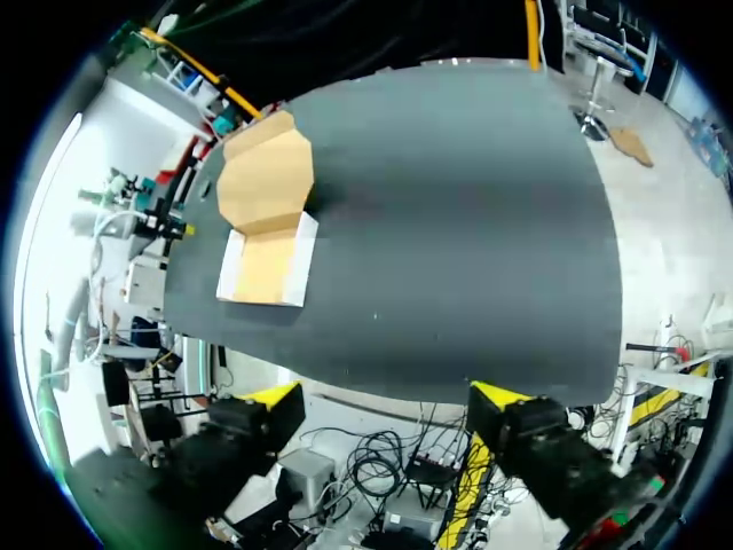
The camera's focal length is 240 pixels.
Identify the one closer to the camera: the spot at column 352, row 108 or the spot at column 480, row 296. the spot at column 480, row 296
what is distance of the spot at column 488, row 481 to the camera 30.4 inches
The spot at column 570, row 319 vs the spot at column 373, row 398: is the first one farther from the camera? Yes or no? no
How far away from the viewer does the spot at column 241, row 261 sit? 17.1 inches
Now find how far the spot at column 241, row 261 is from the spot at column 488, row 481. 49.8 inches
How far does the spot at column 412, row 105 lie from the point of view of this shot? 14.4 inches
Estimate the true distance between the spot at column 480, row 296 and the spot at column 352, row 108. 19.0 inches
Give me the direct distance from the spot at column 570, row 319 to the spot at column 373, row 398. 37.4 inches
